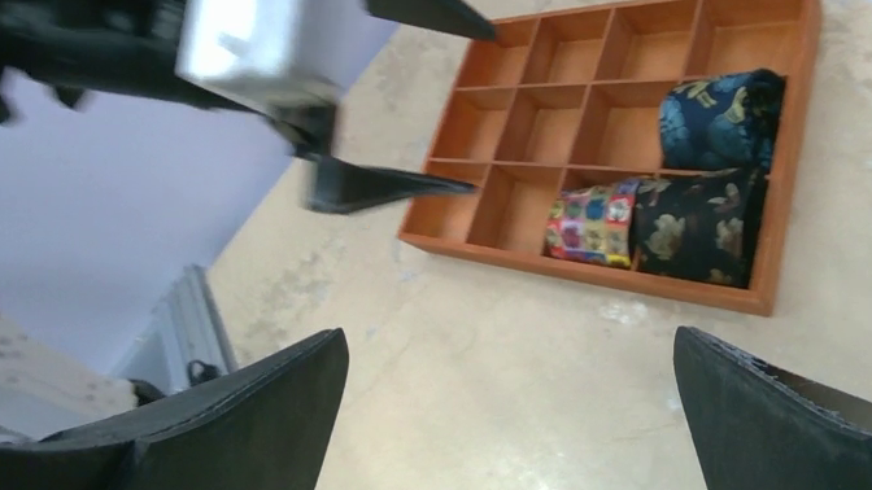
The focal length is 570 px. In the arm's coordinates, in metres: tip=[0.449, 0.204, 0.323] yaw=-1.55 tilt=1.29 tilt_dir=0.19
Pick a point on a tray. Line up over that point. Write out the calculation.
Tray: at (548, 122)
Spot straight below the gripper: (742, 435)
Gap right in the image ≈ -0.130 m
Gap up in the image ≈ 0.306 m
Image right, in the arm's axes = (cos(yaw), sin(yaw)) = (cos(-1.55), sin(-1.55)) = (0.021, -1.000)
Image up, in the arm's axes = (-sin(yaw), cos(yaw)) = (1.000, 0.021)
Move = gap right * image right + gap up * image up = -0.130 * (0.021, -1.000) + 0.306 * (1.000, 0.021) = (0.303, 0.136) m
Target = tip + move = (0.449, 0.204) + (0.303, 0.136) = (0.752, 0.340) m
Distance to move = sqrt(0.303^2 + 0.136^2) = 0.332 m
Lined up before moving (within 0.02 m)? 0.332 >= 0.02, so no
